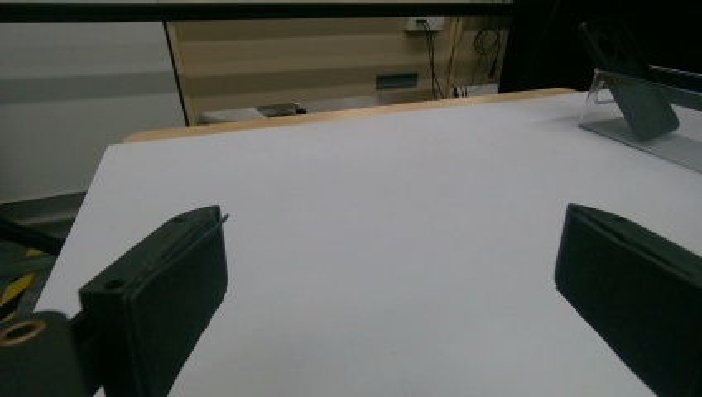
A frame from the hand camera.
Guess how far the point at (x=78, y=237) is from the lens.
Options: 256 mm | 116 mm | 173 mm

256 mm

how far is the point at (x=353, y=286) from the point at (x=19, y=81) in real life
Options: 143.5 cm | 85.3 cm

143.5 cm

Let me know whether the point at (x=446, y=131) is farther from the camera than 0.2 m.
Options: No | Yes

Yes

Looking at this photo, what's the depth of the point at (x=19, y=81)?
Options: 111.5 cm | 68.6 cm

111.5 cm

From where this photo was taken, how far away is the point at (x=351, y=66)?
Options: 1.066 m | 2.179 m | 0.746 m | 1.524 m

1.524 m

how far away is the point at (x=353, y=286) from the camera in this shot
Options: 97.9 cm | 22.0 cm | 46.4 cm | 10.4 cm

22.0 cm

